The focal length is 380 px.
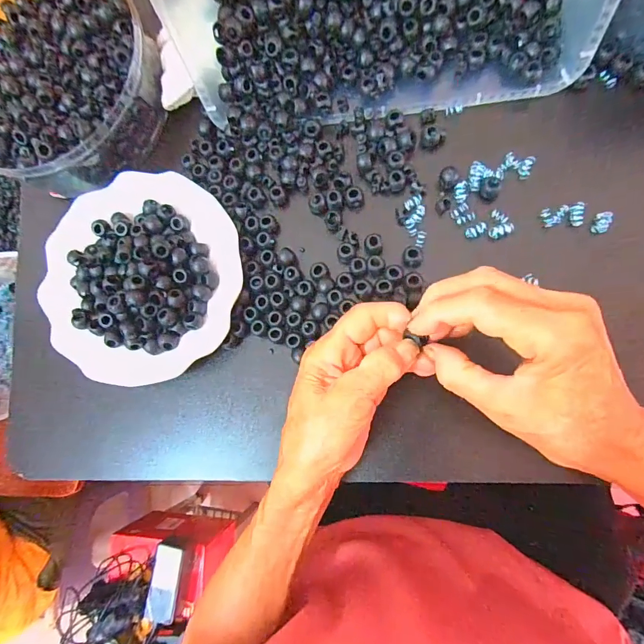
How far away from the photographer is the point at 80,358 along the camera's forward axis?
322mm

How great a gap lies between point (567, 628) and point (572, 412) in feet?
0.741

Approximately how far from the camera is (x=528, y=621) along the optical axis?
27.6 cm

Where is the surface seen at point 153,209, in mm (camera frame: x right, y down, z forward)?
(-145, -95, 333)

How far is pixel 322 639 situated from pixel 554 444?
0.657 ft

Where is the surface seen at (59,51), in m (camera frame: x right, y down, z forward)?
(-0.222, -0.227, 0.336)

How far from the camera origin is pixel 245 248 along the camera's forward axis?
32.9 cm

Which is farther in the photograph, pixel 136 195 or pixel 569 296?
pixel 136 195

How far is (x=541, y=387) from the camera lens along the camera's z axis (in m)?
0.188

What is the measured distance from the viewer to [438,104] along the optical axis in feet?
1.086

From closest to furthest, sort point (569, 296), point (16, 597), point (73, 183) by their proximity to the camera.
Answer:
1. point (569, 296)
2. point (73, 183)
3. point (16, 597)

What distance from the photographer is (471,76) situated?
329 millimetres

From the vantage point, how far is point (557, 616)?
0.293m

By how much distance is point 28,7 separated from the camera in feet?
1.150

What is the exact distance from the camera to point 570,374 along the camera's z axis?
180 millimetres

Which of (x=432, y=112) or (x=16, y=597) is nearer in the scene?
(x=432, y=112)

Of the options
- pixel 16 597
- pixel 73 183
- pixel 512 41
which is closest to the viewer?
pixel 512 41

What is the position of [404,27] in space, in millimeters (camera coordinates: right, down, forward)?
(66, -236, 327)

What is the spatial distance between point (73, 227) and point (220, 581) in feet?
1.062

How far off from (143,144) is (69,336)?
19.0cm

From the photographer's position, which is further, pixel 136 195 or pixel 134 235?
pixel 136 195

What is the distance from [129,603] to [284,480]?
0.693 m

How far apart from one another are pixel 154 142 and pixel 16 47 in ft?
0.414
